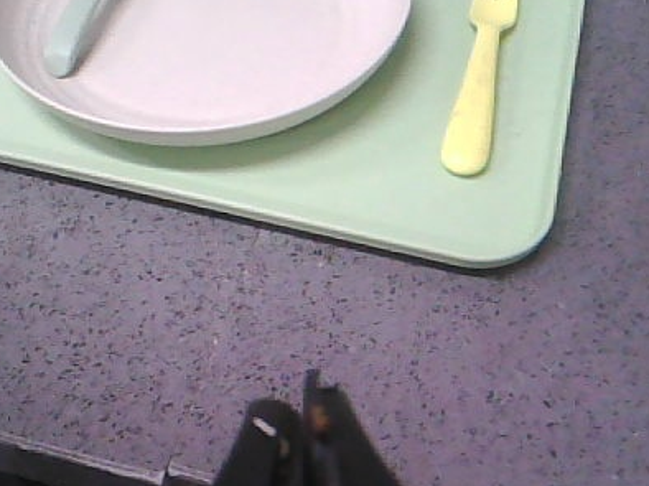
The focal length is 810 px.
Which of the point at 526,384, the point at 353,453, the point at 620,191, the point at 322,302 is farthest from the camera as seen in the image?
the point at 620,191

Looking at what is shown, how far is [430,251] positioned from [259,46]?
0.531 ft

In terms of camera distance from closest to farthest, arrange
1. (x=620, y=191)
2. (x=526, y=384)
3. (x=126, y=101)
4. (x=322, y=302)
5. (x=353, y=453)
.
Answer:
(x=353, y=453)
(x=526, y=384)
(x=322, y=302)
(x=620, y=191)
(x=126, y=101)

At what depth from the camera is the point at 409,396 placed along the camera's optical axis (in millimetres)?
316

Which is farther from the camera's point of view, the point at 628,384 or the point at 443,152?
the point at 443,152

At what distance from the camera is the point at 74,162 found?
0.385 m

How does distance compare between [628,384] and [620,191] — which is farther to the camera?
[620,191]

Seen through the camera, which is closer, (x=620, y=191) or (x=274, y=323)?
(x=274, y=323)

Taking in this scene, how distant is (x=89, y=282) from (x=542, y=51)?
0.854ft

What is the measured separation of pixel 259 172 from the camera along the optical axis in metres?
0.382

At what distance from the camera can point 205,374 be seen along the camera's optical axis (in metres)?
0.320

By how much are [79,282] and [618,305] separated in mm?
226

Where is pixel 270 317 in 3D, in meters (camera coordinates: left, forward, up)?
(0.022, 0.337, -0.031)

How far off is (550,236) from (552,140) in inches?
2.13

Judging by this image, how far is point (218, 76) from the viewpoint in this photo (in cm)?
41.9

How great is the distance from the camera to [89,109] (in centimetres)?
40.0

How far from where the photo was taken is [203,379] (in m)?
0.318

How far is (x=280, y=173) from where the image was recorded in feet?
1.252

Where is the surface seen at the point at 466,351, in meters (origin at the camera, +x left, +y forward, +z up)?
(-0.057, 0.328, -0.043)

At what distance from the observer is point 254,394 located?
1.033 ft

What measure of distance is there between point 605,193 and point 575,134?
38 mm

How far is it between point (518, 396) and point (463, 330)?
3.4 cm

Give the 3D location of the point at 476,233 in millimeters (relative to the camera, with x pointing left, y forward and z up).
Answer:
(-67, 361, 4)
